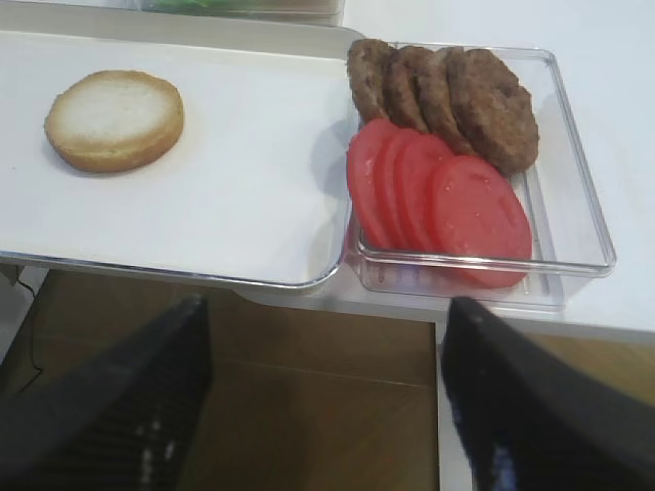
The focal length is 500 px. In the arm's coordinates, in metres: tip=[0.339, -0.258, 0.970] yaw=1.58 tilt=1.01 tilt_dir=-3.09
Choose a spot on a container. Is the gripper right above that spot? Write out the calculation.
Container: at (574, 253)
Going straight down, the gripper lands at: (349, 463)
Error right in the picture: about 0.143 m
Error up in the picture: about 0.120 m
Picture right, in the arm's axes = (cos(yaw), sin(yaw)) = (cos(1.58), sin(1.58)) = (-0.009, 1.000)
Picture up, in the arm's axes = (-sin(yaw), cos(yaw)) = (-1.000, -0.009)
Move = error right * picture right + error up * picture up = 0.143 * (-0.009, 1.000) + 0.120 * (-1.000, -0.009) = (-0.121, 0.142) m
Target = tip + move = (0.339, -0.258) + (-0.121, 0.142) = (0.218, -0.116) m
Length of the move = sqrt((-0.121)^2 + 0.142^2) = 0.187 m
Lined up (within 0.02 m)? 0.187 >= 0.02, so no
